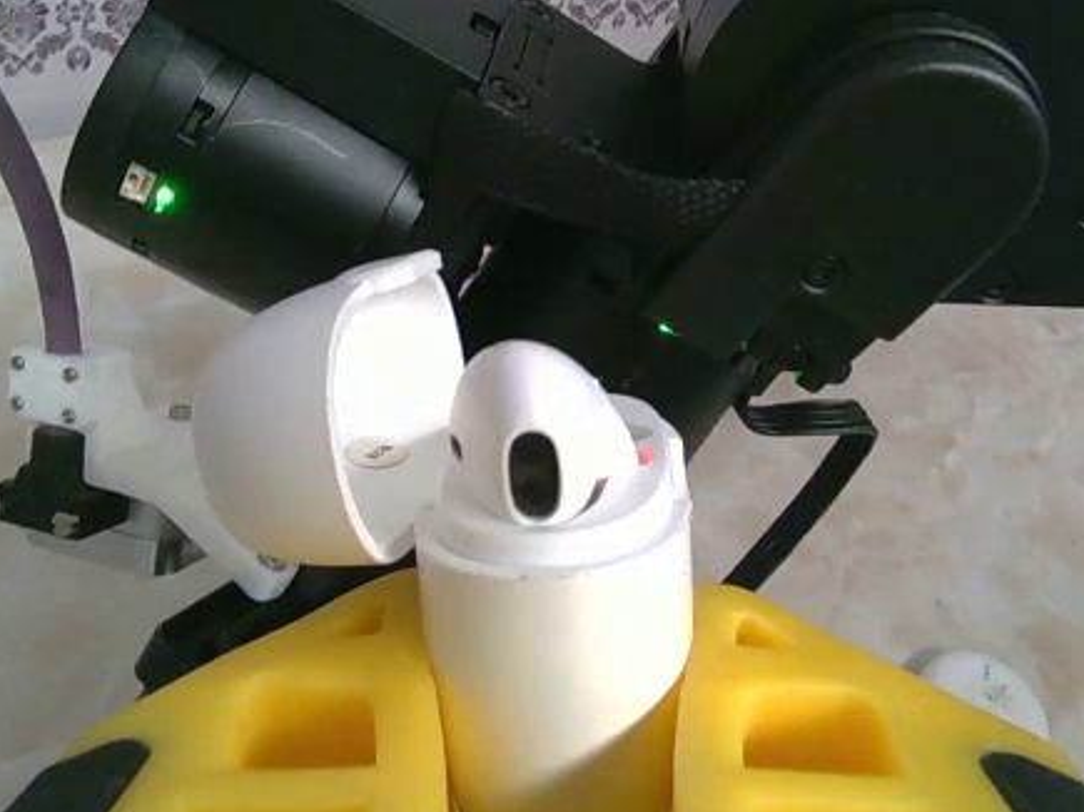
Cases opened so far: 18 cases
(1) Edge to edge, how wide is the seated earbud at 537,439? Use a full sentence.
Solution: In reality, the seated earbud at 537,439 is 0.5 inches wide.
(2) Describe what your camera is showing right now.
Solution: Yellow gripper fingers hold a white earbud case with its lid open and an earbud inside, with black robot arm parts and a pale mottled surface behind it.
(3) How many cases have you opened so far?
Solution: 18 cases
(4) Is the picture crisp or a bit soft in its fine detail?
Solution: A bit soft
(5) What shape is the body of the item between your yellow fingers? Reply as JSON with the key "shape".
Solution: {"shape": "cylindrical"}
